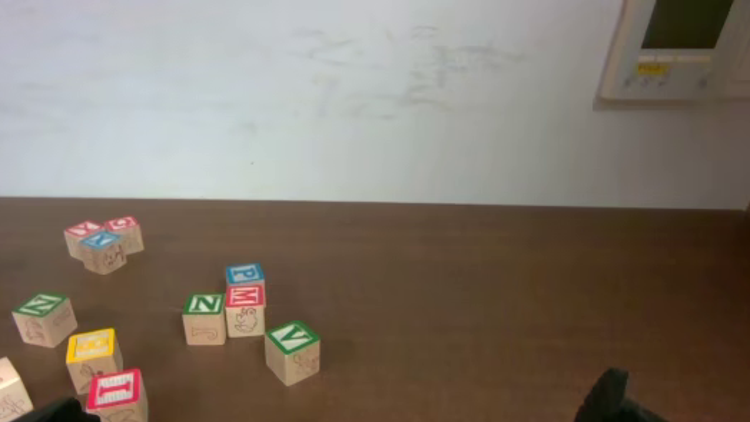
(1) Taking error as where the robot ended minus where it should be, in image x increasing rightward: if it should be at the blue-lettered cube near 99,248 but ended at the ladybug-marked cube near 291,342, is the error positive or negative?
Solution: Positive
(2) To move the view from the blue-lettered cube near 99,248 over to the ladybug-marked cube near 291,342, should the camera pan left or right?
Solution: Right
